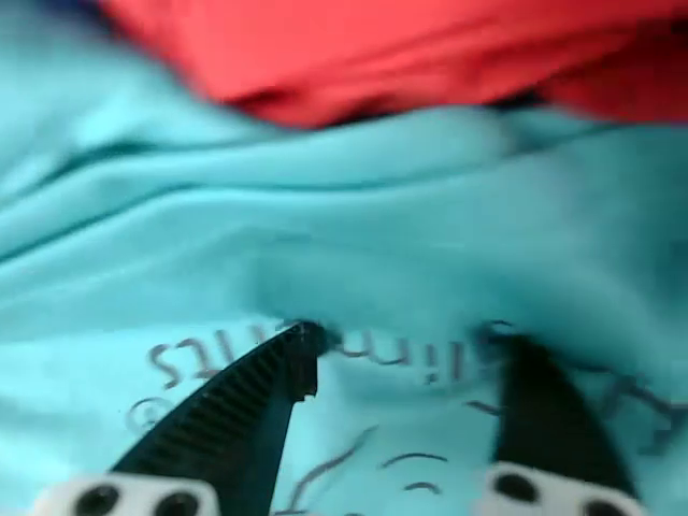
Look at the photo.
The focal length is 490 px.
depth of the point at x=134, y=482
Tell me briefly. Along the camera's viewing axis, the point at x=134, y=482 is 75 millimetres out.
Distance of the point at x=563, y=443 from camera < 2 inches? No
